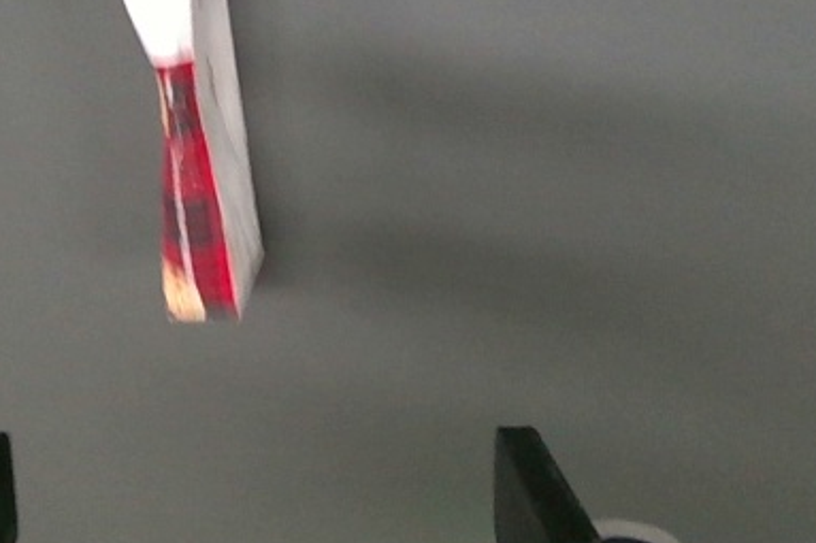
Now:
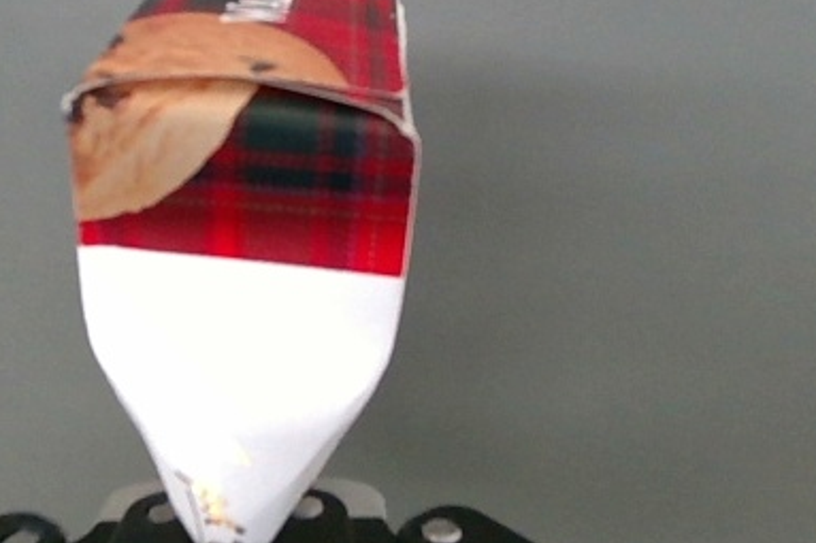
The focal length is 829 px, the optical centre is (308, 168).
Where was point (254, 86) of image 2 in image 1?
moved
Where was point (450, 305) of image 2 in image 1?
[656, 176]
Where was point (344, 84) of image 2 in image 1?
moved
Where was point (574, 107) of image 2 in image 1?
out of view
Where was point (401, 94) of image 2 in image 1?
moved
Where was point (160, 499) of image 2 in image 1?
on the gripper
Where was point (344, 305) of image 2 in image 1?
moved
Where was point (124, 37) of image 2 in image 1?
moved
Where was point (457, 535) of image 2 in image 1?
on the gripper
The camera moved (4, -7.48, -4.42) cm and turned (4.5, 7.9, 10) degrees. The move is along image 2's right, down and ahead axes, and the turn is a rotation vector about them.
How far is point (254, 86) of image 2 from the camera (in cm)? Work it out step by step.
Match in image 1: it moved, so can't triangulate
Estimated depth ≈ 9.6 cm
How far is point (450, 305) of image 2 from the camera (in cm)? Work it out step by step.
Match in image 1: (656, 176)
Lens distortion: small
Without the rotation = (656, 176) rotated by (-4.5, -7.9, -10) degrees = (531, 191)
Parallax in y = 191 − 305 = -114 px
Pixels from centre = 191 − 168 = 23 px
Depth = (focal length × move down − pixels from centre × move ahead) ÷ parallax = (829 × (-7.48) − 23 × (-4.42)) ÷ (-114) = (-6200.92 − (-101.66)) ÷ (-114) = -6099.26 ÷ (-114) = 53.5 cm
